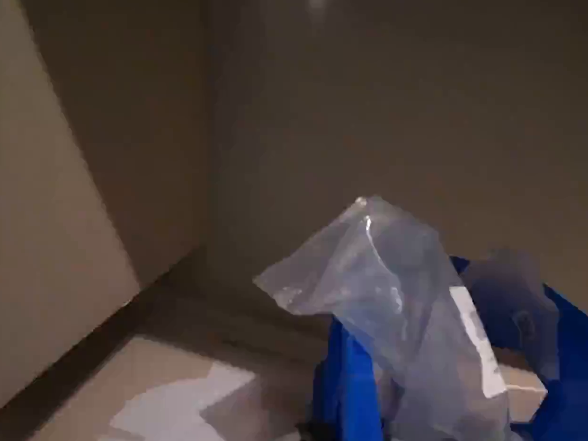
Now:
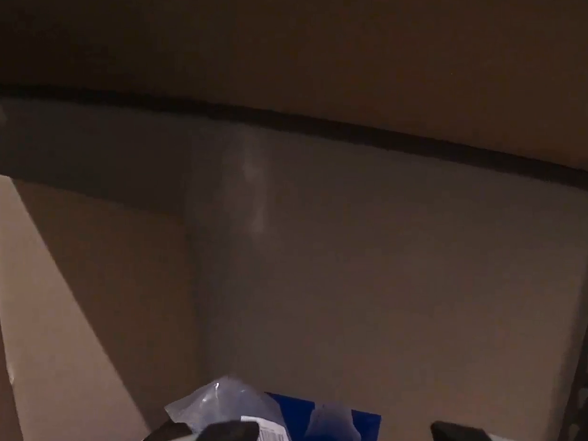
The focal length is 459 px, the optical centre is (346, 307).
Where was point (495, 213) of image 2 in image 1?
out of view
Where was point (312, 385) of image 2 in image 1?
hidden
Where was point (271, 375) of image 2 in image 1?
[298, 224]
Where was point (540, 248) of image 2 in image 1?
out of view
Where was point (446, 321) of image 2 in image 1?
[553, 180]
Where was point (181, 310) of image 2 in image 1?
[185, 102]
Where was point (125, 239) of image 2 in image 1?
out of view
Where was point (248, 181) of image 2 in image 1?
out of view
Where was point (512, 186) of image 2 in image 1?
out of view
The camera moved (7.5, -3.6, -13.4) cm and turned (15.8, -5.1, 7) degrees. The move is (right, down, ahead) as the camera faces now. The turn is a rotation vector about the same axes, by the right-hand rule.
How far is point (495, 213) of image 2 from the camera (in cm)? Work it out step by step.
Match in image 1: out of view, so can't triangulate
Estimated depth ~ 45.1 cm
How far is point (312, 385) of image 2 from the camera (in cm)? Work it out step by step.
Match in image 1: hidden, so can't triangulate
Estimated depth ~ 49.0 cm
